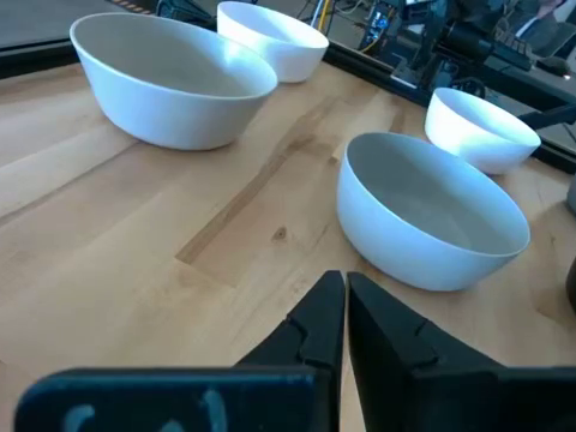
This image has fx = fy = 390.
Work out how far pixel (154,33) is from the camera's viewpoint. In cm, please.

43.1 cm, roughly.

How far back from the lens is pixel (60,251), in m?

It's 0.233 m away.

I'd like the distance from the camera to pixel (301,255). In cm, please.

Around 29.6 cm.

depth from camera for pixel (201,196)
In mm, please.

314 mm or so.

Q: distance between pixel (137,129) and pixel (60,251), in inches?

Looks like 5.7 in.

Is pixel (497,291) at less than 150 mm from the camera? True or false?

false

